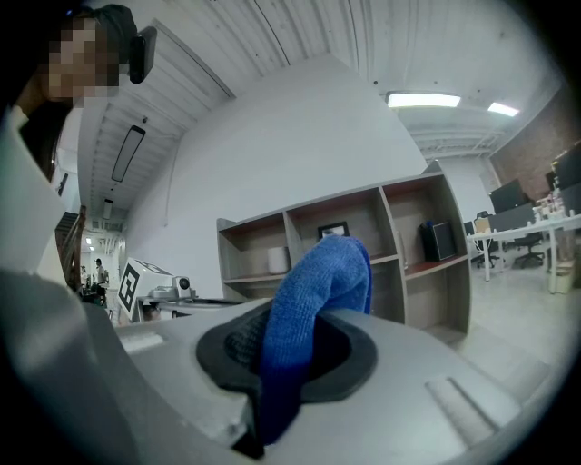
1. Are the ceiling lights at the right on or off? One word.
On
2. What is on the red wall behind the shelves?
The wall behind the shelves is white, not red.
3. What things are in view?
Cloth, gripper, shelves, desks, ceiling lights, person
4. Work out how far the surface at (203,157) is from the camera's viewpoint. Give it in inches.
Approximately 38.6 inches.
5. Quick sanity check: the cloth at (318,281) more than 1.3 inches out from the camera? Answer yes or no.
Yes.
